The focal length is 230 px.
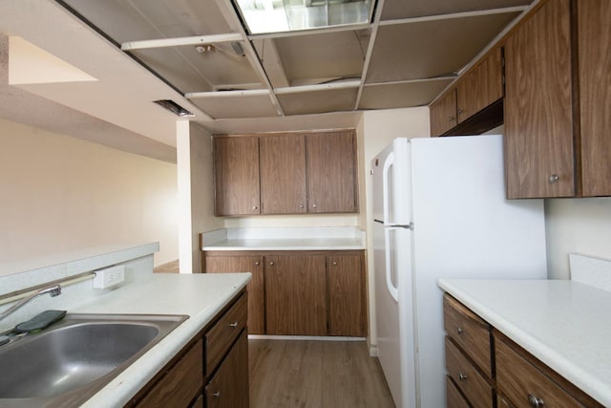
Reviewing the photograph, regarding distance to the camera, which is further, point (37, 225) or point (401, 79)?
point (37, 225)

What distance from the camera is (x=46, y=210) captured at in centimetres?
325

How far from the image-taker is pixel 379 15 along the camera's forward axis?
1057 millimetres

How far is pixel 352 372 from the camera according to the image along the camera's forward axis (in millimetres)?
1896

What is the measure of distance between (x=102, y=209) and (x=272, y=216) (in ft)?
10.9

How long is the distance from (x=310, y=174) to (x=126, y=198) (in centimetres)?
408

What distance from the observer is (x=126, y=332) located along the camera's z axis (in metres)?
0.84

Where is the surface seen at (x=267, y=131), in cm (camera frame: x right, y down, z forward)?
(-43, -83, 268)

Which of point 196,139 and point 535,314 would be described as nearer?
point 535,314

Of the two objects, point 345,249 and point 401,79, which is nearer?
point 401,79

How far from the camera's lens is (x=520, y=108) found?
102 cm

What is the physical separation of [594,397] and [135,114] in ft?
9.65

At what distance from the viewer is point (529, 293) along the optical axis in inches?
37.1

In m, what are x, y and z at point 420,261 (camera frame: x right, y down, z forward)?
(0.62, 0.31, 1.26)

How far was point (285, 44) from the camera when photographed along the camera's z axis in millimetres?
1479

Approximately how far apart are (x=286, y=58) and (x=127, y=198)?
4.61 metres

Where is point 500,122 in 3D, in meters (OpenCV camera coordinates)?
(1.26, -0.52, 1.50)

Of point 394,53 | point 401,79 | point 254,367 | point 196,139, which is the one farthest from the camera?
point 196,139

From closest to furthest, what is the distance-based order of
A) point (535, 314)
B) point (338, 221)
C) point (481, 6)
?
point (535, 314)
point (481, 6)
point (338, 221)

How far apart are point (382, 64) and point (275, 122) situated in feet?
4.10

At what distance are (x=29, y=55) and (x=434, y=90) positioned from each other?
284 cm

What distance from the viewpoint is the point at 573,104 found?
0.80 meters

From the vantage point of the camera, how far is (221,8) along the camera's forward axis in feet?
3.32
